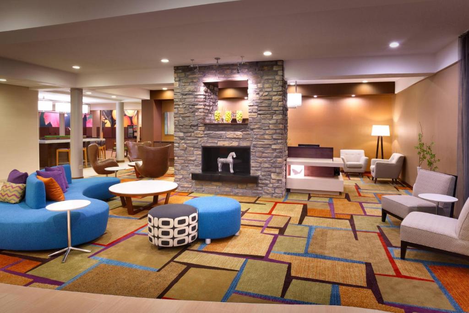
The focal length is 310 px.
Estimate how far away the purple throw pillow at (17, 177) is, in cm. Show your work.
Opposite edges: (8, 174), (26, 180)
Physical span: about 25.5 cm
Span in pixels = sqrt((26 - 8)^2 + (180 - 174)^2) = 19 px
Depth = focal length * physical span / span in pixels = 310 * 25.5 / 19 = 416.1 cm
